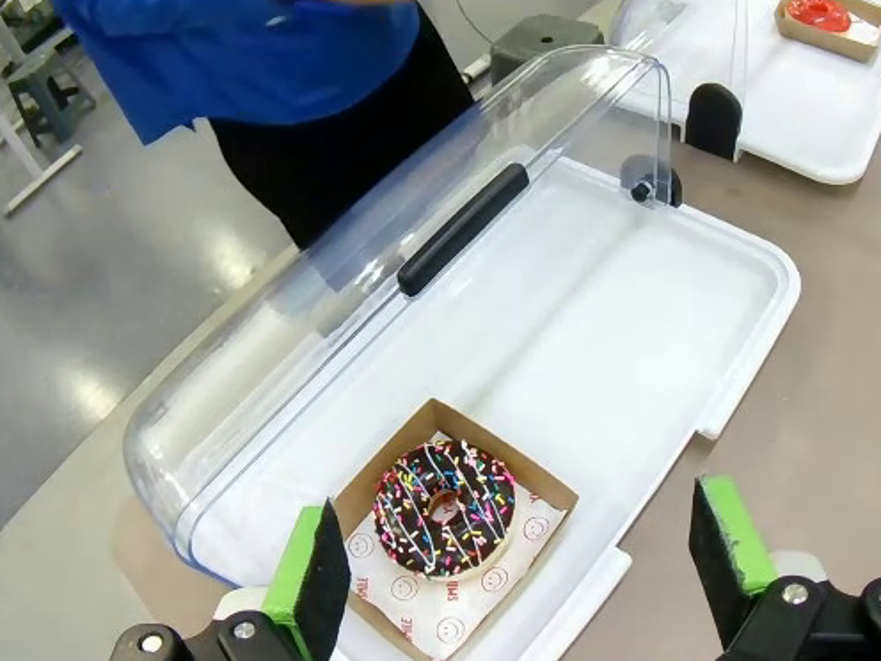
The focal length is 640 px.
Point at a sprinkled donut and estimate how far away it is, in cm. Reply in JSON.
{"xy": [444, 500], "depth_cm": 39.5}
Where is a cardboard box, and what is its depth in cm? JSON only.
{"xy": [874, 15], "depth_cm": 70.6}
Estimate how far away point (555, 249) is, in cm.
55.5
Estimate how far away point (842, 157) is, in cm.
56.2
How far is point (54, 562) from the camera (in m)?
1.354
